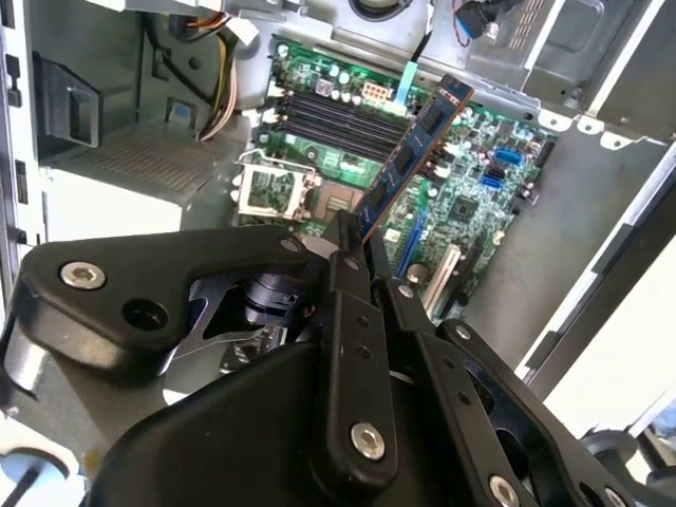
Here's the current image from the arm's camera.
Operator: how far away is pixel [172, 485] from the camera in this shot
A: 2 inches
B: 4 inches
Robot: A: 2 inches
Operator: How far does the camera sit from pixel [369, 249]?
A: 6 inches
B: 1 inch
C: 3 inches
Robot: A: 6 inches
Operator: From the camera, how far is pixel [586, 334]?
A: 10 inches
B: 21 inches
C: 2 inches
D: 5 inches
Robot: A: 10 inches
Operator: Compute the norm of the vector from pixel [665, 245] to pixel [271, 458].
A: 10 inches
B: 16 inches
Robot: A: 10 inches
Operator: Pixel [665, 245] vs pixel [79, 286]: how much deeper into the scene is the first?
A: 3 inches
B: 6 inches
C: 12 inches
Robot: B: 6 inches
